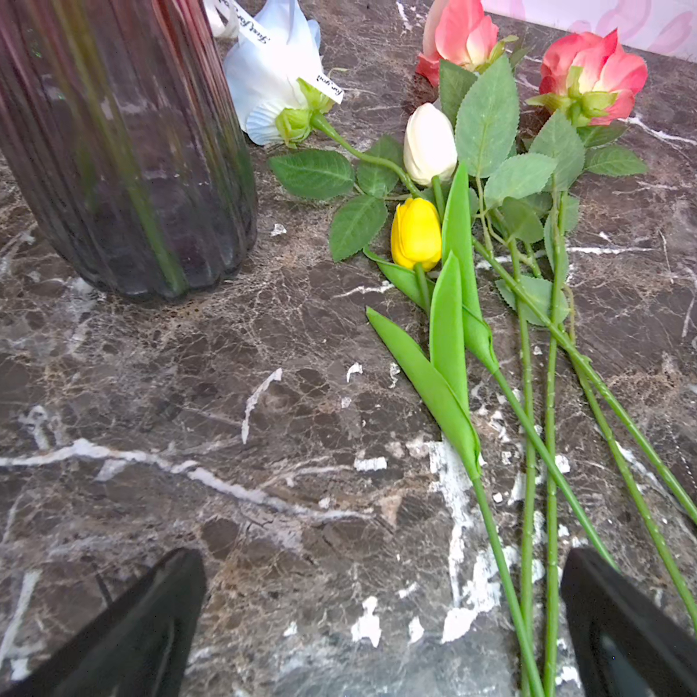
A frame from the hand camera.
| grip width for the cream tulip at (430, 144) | 3.6 cm |
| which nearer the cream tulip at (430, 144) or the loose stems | the loose stems |
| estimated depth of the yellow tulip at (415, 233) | 24.6 cm |
